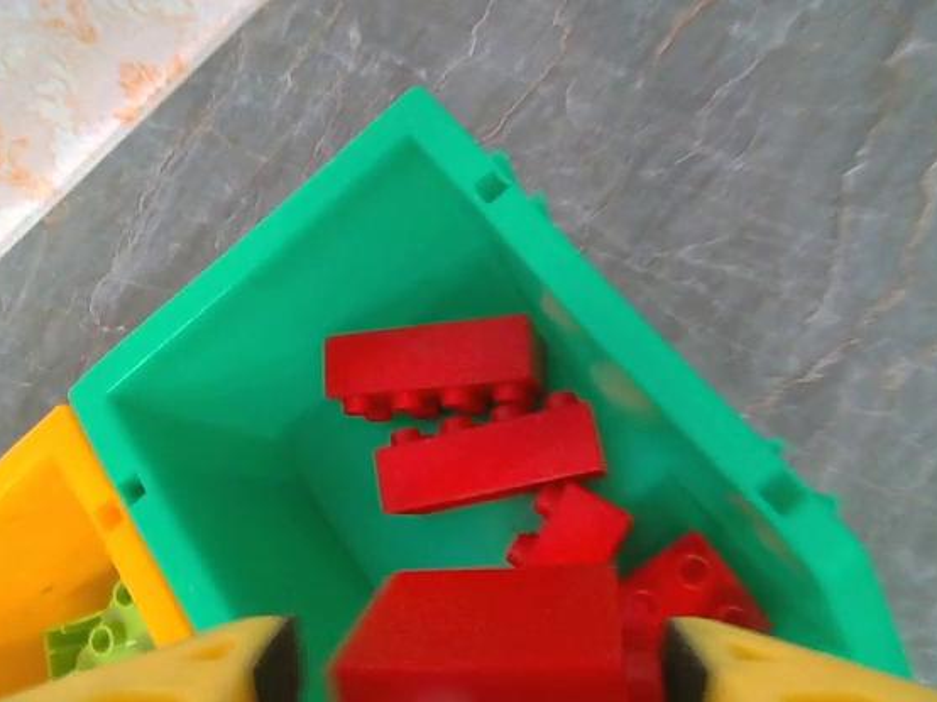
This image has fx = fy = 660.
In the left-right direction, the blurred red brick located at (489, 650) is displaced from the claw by 0.001 metres right.
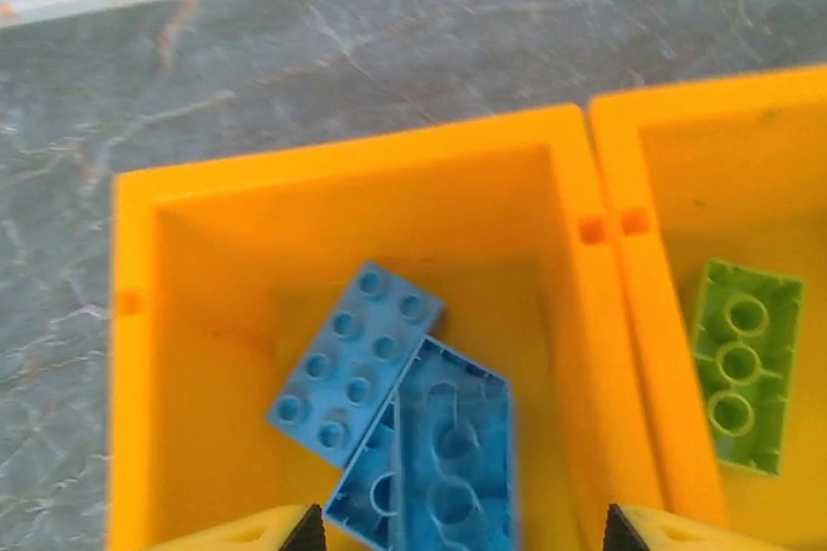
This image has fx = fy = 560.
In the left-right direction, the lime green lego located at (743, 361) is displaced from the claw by 0.088 metres right.
